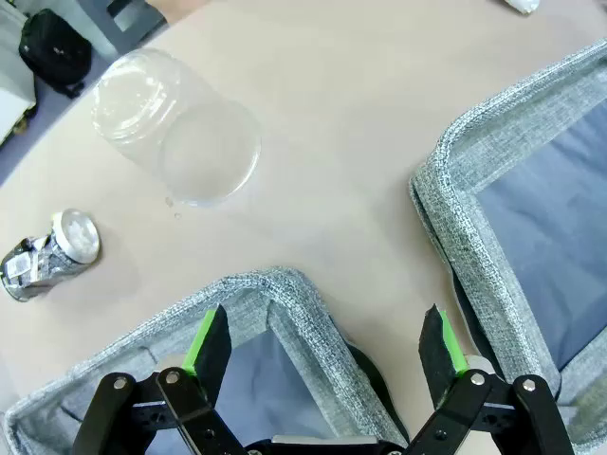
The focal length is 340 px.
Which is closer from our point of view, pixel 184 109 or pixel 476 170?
pixel 184 109

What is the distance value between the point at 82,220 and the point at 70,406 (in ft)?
0.573

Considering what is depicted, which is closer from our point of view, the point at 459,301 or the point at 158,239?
the point at 459,301

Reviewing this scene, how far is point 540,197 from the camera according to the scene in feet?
0.701

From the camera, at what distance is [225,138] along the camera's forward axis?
10.24 inches

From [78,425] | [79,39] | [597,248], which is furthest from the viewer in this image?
[79,39]

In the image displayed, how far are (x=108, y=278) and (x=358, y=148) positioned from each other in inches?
9.29

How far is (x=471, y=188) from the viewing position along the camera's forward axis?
0.220m

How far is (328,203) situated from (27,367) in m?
0.379

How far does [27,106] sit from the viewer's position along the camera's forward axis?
1373 millimetres

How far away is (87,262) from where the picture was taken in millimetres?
251

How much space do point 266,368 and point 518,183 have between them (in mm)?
225

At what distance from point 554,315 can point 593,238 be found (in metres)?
0.071

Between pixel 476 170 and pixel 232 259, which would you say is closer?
pixel 476 170

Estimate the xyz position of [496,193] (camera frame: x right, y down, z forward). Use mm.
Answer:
(134, -29, 219)

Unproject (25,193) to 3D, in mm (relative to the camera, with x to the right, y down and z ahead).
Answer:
(-323, -46, 298)

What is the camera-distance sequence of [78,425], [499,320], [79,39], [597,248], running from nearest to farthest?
[499,320] < [597,248] < [78,425] < [79,39]

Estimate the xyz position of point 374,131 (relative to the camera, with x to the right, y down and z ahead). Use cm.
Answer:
(4.9, -7.6, 24.3)

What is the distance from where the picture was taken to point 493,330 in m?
0.176

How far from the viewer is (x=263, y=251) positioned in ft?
0.810

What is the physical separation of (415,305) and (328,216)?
3.44 inches

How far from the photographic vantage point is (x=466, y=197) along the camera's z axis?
219mm

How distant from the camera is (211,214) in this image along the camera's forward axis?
25.6 cm
